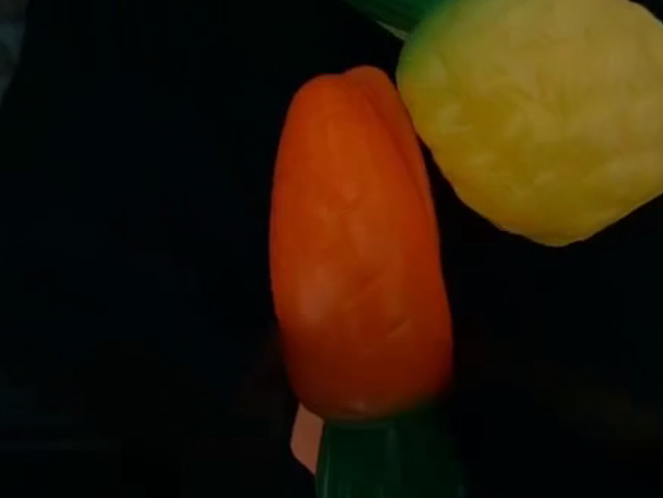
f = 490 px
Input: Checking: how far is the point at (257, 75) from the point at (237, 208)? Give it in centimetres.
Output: 3.3 cm
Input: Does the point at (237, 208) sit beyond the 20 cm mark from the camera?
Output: no
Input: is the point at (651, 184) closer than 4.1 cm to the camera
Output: no
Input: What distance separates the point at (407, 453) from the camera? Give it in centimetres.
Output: 8.9 cm
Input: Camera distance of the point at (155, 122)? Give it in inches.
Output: 4.9 in
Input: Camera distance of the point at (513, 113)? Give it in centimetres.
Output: 8.2 cm
